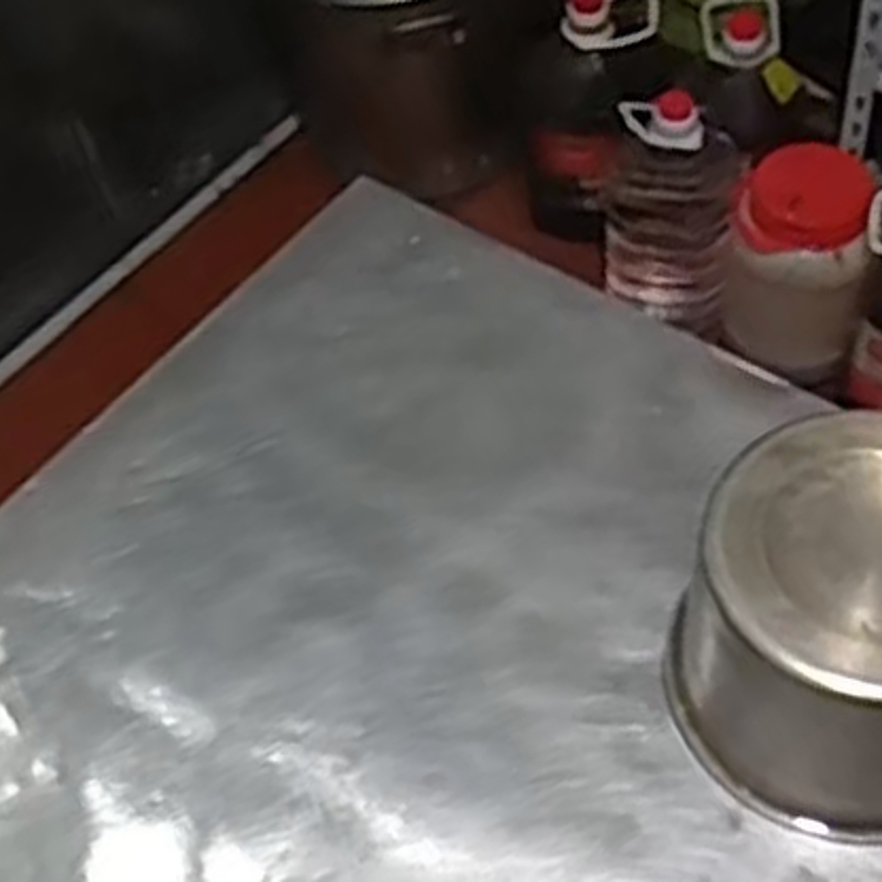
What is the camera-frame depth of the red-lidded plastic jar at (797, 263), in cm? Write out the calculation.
Edge pixels: (816, 141), (780, 375)
Actual size across the view ≈ 28.4 cm
Apparent size = sqrt((816 - 780)^2 + (375 - 141)^2) = 237 px
Focal length ≈ 1460 px
Depth = focal length * actual size / apparent size = 1460 * 28.4 / 237 = 175.0 cm
